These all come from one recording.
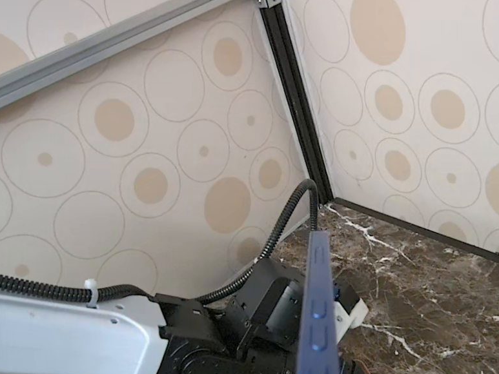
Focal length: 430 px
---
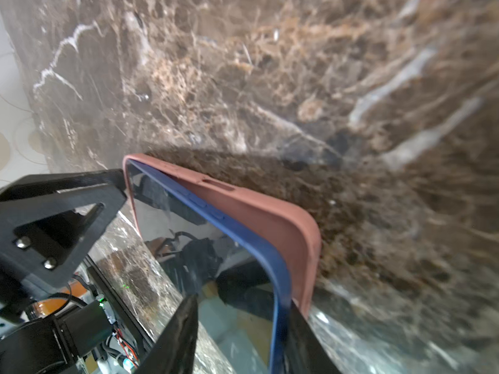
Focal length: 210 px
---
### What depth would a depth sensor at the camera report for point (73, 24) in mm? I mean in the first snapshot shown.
Roughly 679 millimetres

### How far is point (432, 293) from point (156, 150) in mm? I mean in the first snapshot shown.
Roughly 499 millimetres

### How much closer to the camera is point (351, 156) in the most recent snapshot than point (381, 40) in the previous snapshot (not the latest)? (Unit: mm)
604 millimetres

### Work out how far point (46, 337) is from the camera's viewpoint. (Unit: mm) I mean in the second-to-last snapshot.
Roughly 308 millimetres

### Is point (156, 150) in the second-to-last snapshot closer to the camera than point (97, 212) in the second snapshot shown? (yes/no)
No

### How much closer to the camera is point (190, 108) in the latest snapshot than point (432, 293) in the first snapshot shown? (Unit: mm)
506 millimetres

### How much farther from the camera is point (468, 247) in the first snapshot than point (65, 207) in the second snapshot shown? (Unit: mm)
542 millimetres

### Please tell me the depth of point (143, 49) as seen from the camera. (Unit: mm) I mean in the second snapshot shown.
Roughly 123 millimetres

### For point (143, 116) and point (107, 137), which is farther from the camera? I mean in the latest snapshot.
Point (107, 137)

